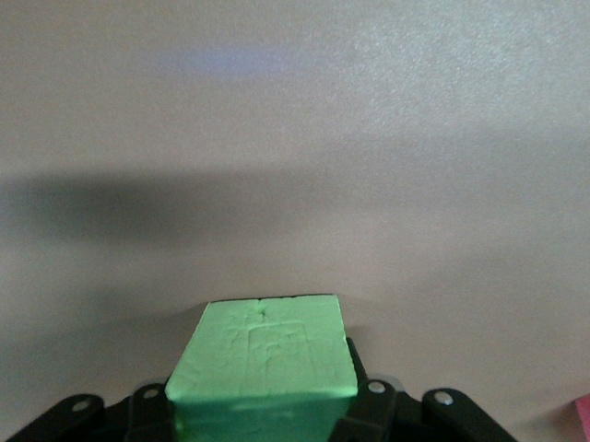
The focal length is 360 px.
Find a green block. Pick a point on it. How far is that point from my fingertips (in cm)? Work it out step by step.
Where the fingertips would meet: pixel (273, 352), depth ~ 16.4 cm
Green block: pixel (263, 373), depth ~ 11.3 cm
Forward = object depth - fingertip depth = 11.3 - 16.4 = -5.1 cm
Right of the fingertips ~ 0.0 cm
Down from the fingertips ~ -1.2 cm
Straight-line distance = sqrt(forward**2 + right**2 + down**2) = sqrt((-5.1)**2 + 0.0**2 + (-1.2)**2) = 5.2 cm
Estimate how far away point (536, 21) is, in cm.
13.5
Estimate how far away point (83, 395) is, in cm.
10.7
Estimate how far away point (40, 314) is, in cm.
16.4
